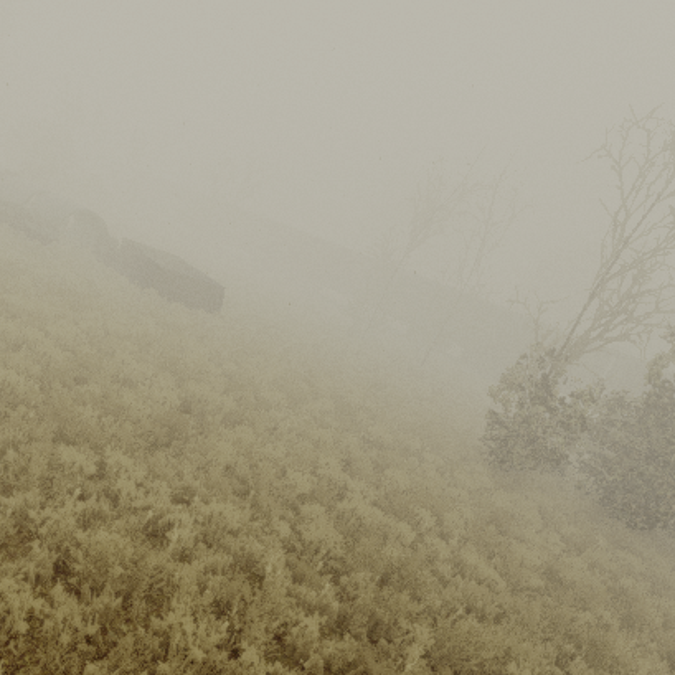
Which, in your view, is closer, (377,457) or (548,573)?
(548,573)

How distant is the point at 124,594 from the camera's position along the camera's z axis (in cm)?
502

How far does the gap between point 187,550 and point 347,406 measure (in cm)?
869

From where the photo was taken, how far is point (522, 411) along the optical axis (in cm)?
1458

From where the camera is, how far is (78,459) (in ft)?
20.2

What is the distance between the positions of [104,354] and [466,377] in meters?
27.9

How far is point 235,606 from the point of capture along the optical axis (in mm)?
4860

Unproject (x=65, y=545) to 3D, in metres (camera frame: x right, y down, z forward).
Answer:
(-2.81, 2.15, 4.93)

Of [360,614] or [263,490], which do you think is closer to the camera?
[360,614]

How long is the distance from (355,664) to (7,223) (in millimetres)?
20371

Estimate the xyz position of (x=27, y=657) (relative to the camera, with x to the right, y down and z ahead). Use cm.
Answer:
(-262, 271, 389)

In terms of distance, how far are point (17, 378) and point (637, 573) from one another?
12.8 m

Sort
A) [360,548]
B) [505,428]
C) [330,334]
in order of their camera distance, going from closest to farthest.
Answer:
[360,548]
[505,428]
[330,334]

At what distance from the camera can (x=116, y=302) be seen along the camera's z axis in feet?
53.8

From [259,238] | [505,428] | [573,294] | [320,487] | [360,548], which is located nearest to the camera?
[360,548]

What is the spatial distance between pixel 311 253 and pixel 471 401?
29052mm

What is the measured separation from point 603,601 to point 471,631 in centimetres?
411

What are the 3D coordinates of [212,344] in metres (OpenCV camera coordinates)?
(-3.78, 0.23, 15.45)

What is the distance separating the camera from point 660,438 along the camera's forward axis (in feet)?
45.6

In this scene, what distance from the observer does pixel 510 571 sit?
9.07 m

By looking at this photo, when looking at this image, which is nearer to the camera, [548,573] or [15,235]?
[548,573]

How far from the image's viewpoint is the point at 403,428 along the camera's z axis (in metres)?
16.2
